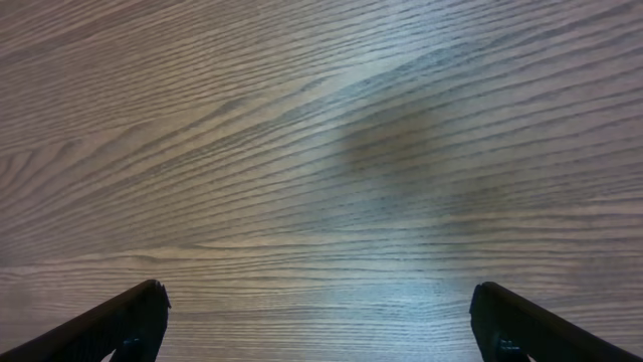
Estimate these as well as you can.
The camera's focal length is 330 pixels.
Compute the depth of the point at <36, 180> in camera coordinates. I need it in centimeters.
34.0
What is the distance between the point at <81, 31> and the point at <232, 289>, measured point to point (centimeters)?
26.9
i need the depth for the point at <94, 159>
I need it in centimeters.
31.5
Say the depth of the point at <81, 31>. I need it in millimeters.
285
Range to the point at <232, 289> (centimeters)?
31.2
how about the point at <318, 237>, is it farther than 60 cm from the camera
no
